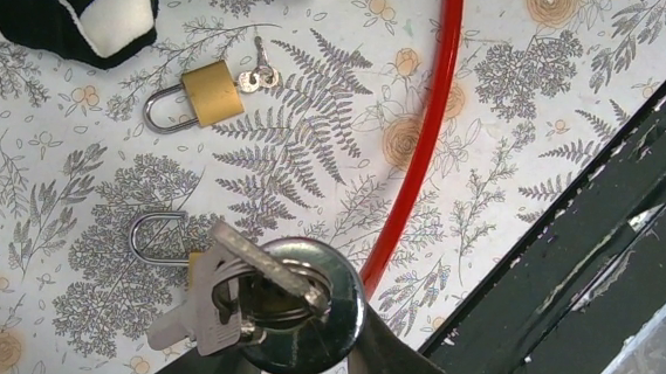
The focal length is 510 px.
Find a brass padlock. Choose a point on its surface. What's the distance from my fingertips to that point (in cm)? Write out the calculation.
Where the fingertips would meet: at (306, 303), depth ~ 14.9 cm
Brass padlock: at (206, 83), depth ~ 33.3 cm
Forward = object depth - fingertip depth = 33.3 - 14.9 = 18.4 cm
Right of the fingertips ~ -6.9 cm
Down from the fingertips ~ -12.3 cm
Distance = sqrt(forward**2 + right**2 + down**2) = sqrt(18.4**2 + (-6.9)**2 + (-12.3)**2) = 23.2 cm
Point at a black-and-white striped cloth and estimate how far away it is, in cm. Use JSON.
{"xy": [68, 4], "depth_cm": 30.3}
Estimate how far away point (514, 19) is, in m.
0.360
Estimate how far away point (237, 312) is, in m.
0.112
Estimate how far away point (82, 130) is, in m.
0.342
